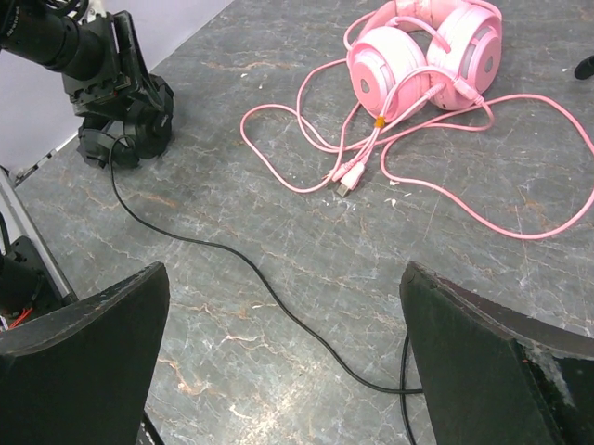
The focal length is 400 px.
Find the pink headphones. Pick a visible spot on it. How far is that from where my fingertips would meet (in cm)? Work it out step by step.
Where the fingertips would meet: at (284, 269), depth ≈ 15.0 cm
Pink headphones: at (387, 60), depth ≈ 40.6 cm
Ahead = object depth - fingertip depth = 40.6 - 15.0 = 25.6 cm
Right of the fingertips ≈ 10.2 cm
Down from the fingertips ≈ -18.3 cm
Straight-line distance = √(ahead² + right² + down²) = √(25.6² + 10.2² + (-18.3)²) = 33.1 cm
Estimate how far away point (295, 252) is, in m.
0.435
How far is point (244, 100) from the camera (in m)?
0.586
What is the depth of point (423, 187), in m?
0.427
